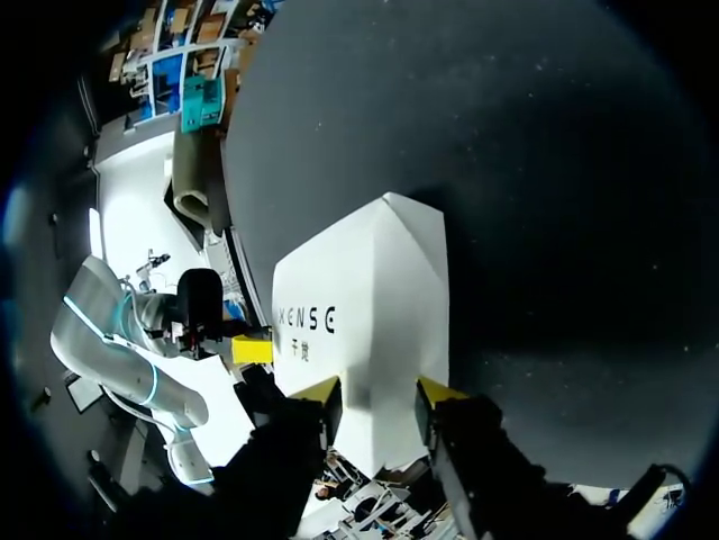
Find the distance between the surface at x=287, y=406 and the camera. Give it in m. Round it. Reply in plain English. Along the camera's viewing axis, the surface at x=287, y=406 is 0.08 m out.
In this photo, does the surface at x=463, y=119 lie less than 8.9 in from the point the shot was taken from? yes
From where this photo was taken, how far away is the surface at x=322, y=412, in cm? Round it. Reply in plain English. The range from the camera to the surface at x=322, y=412 is 8 cm.
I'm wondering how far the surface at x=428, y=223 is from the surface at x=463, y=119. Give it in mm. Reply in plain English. In the real scene, the surface at x=463, y=119 and the surface at x=428, y=223 are separated by 64 mm, point to point.
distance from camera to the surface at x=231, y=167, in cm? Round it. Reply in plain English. In camera coordinates, the surface at x=231, y=167 has a depth of 53 cm.
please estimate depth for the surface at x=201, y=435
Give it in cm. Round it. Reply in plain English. The surface at x=201, y=435 sits 211 cm from the camera.
